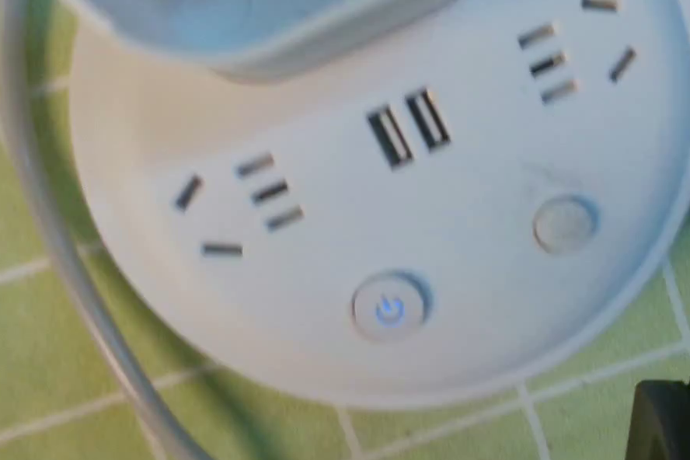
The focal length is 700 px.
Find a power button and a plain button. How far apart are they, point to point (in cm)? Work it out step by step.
Power button: at (389, 308), depth ≈ 16.3 cm
Plain button: at (565, 223), depth ≈ 16.3 cm
Difference in the image plane ≈ 4.5 cm
Depth difference = 16.3 - 16.3 = 0.0 cm
Total distance = √(difference in the image plane² + depth difference²) = √(4.5² + 0.0²) = 4.5 cm
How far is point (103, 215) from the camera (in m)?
0.152
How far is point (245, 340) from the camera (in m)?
0.161
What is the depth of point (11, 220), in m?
0.171
